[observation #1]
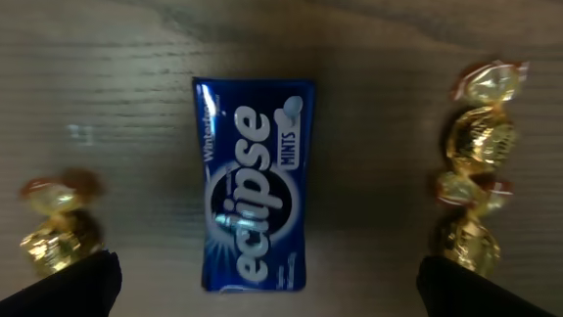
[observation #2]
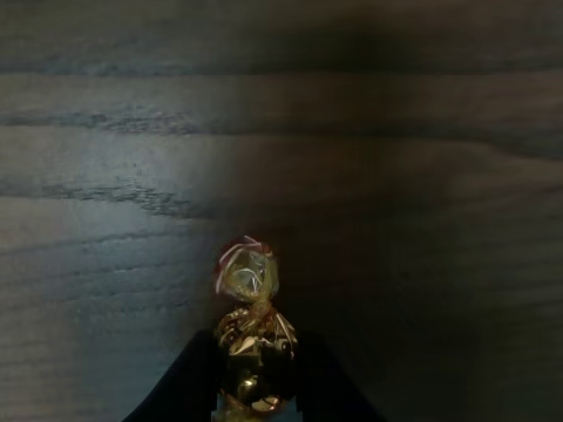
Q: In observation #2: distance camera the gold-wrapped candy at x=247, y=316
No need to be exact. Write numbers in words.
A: ninety millimetres
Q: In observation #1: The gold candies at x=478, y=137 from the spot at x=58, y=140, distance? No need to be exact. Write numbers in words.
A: one hundred fifty-five millimetres
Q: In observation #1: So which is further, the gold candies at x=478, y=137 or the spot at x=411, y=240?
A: the spot at x=411, y=240
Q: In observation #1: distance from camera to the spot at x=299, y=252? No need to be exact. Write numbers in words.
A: one hundred seven millimetres
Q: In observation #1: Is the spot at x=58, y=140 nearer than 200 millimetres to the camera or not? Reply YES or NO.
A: YES
